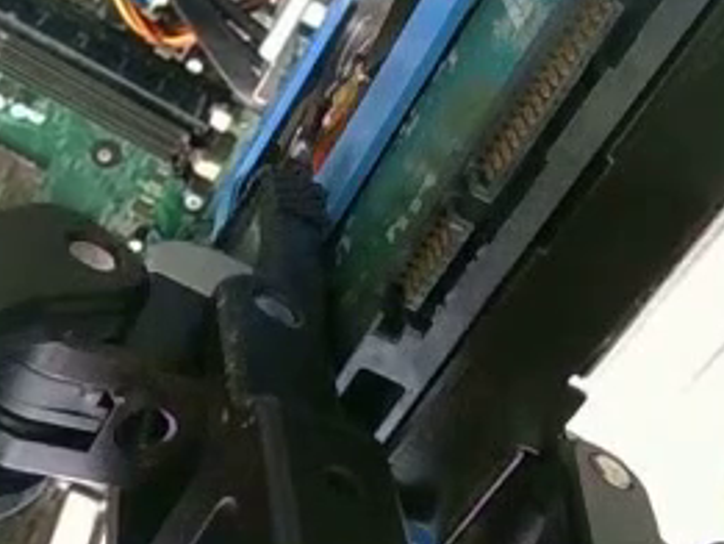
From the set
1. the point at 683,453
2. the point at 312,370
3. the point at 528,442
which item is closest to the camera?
the point at 312,370

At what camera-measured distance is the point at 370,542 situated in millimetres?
83

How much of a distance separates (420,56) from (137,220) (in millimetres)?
315

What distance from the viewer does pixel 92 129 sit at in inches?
16.73

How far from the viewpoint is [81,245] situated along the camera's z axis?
11.1 cm

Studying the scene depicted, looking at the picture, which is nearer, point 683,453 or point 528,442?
point 528,442

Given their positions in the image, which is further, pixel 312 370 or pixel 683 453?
pixel 683 453

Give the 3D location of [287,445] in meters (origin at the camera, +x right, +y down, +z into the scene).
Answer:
(-0.006, 0.014, 0.090)

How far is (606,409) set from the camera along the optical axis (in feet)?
1.674

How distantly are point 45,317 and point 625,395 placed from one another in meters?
0.438

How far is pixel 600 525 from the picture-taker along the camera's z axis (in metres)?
0.114

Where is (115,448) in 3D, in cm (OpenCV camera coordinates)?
(-2.5, 1.8, 10.9)

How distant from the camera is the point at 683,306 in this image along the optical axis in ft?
1.585

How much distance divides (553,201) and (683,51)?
19 mm

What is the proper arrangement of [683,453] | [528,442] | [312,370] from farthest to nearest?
[683,453] → [528,442] → [312,370]

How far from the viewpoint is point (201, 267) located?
12.5cm

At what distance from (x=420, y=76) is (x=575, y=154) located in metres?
0.034

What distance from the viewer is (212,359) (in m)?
0.113

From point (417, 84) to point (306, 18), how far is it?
5.29 inches

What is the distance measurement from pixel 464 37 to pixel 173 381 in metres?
0.056

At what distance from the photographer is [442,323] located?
4.82 inches

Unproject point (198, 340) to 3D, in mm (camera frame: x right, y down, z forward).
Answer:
(-18, 7, 117)
